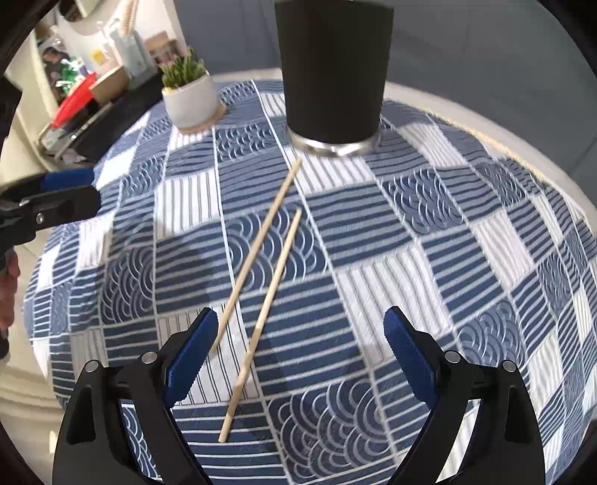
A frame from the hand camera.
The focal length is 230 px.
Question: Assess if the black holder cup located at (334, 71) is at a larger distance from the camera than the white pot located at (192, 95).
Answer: no

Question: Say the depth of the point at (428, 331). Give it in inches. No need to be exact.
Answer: 6 inches

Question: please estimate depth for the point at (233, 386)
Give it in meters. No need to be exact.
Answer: 0.13 meters

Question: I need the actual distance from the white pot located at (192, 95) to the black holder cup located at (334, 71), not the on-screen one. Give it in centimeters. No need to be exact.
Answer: 19 centimeters

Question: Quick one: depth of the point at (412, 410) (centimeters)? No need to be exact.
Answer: 12 centimeters

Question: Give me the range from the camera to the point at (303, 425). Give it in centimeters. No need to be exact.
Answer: 12 centimeters

